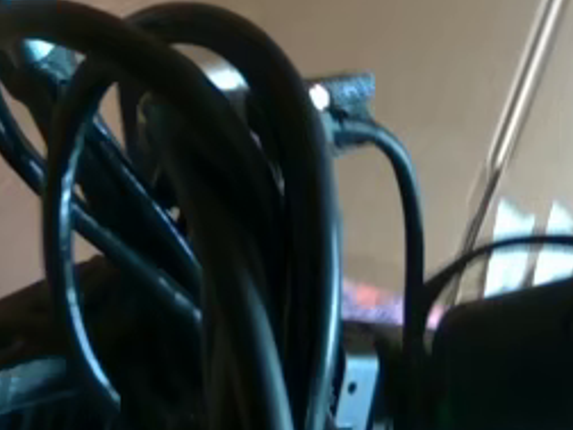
Input: I'm checking: the point at (353, 253) further than 2 metres from the camera? Return a boolean.
Output: False
Input: Let me know the depth of the point at (94, 344).
Output: Approximately 0.16 metres.
Input: Say whether the point at (198, 126) is located less than 0.06 metres from the camera that shot this. Return a boolean.
Output: False
Input: How far back from the lens is the point at (542, 356)?
Output: Approximately 0.20 metres.
Input: At what distance from the camera does the point at (32, 235) appear?
Output: Approximately 0.57 metres.
